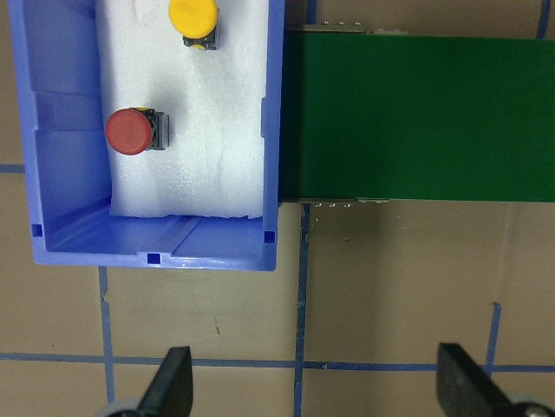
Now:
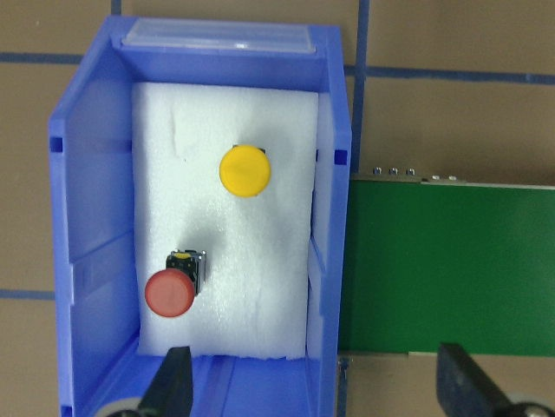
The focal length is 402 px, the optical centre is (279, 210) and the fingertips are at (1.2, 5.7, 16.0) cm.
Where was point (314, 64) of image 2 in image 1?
out of view
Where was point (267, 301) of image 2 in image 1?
[228, 163]
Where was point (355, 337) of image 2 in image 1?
[305, 186]
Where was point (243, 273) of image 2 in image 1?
[204, 136]
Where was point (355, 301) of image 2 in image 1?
[304, 152]
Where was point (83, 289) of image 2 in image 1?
[48, 123]
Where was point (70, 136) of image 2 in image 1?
out of view
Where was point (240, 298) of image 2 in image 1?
[203, 160]
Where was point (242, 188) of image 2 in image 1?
[191, 27]
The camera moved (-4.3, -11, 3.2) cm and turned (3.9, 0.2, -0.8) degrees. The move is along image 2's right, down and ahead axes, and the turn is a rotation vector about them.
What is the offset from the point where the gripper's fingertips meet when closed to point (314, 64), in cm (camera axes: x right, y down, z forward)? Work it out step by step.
Match in image 1: out of view, so can't triangulate
Estimated depth ≈ 33.6 cm
Right of the camera = (x - centre x) · depth / focal length = (314 - 279) · 33.6 / 402 = 2.9 cm
Down from the camera = (y - centre y) · depth / focal length = (64 - 210) · 33.6 / 402 = -12.2 cm
Offset = (right, down, depth) - fingertips = (2.9, -12.2, 33.6) - (1.2, 5.7, 16.0) = (1.7, -17.9, 17.6) cm
Would closing now pinch that exact spot? no
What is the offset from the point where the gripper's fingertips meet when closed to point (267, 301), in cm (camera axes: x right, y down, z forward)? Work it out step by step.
Match in image 1: (228, 163)
Lens distortion: small
Corrected for the turn = (228, 163) rotated by (-3.9, -0.2, 0.8) degrees = (227, 190)
Shift in y = 190 - 301 = -111 px
Pixels from centre = 190 - 210 = -20 px
Depth = (focal length · move down - pixels from centre · move ahead) / shift = (402 · (-11) - (-20) · 3.2) / (-111) = (-4422 - (-64)) / (-111) = -4358 / (-111) = 39.3 cm
Right of the camera = (x - centre x) · depth / focal length = (267 - 279) · 39.3 / 402 = -1.2 cm
Down from the camera = (y - centre y) · depth / focal length = (301 - 210) · 39.3 / 402 = 8.9 cm
Offset = (right, down, depth) - fingertips = (-1.2, 8.9, 39.3) - (1.2, 5.7, 16.0) = (-2.4, 3.2, 23.3) cm
Would closing now pinch that exact spot? no
